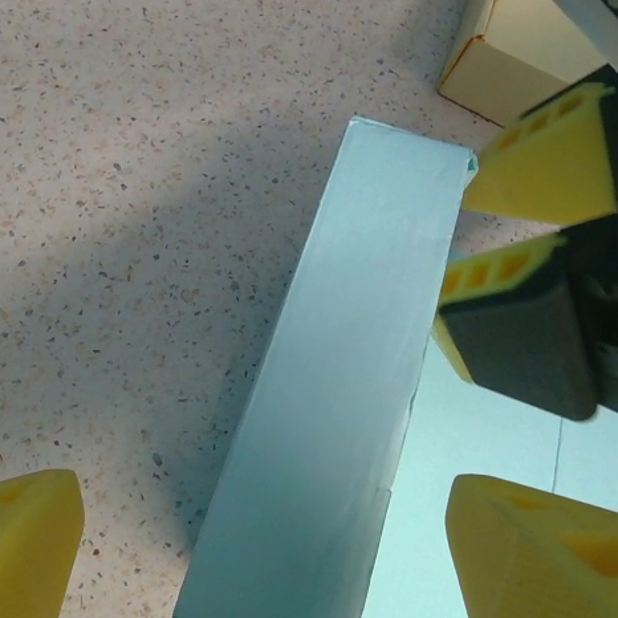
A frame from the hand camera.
Left/right offset of the pale yellow box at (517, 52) with respect to the end effector? Give it in metres. 0.132 m right
Along the approach vector, what's the offset from the TCP to the pale yellow box? Give it in metres. 0.237 m
To line the tool tip up with the pale yellow box, do you move up or down in the image? Up
